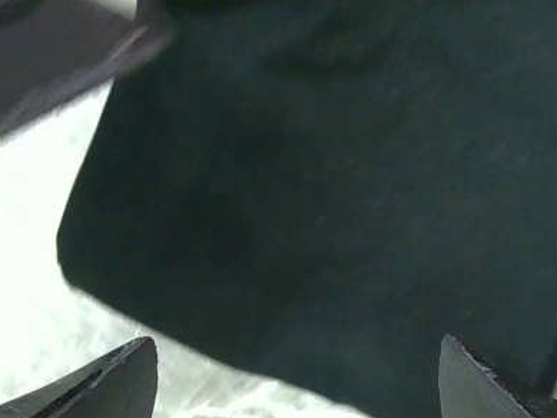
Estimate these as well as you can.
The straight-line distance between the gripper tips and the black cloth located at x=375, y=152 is 12.4 cm.
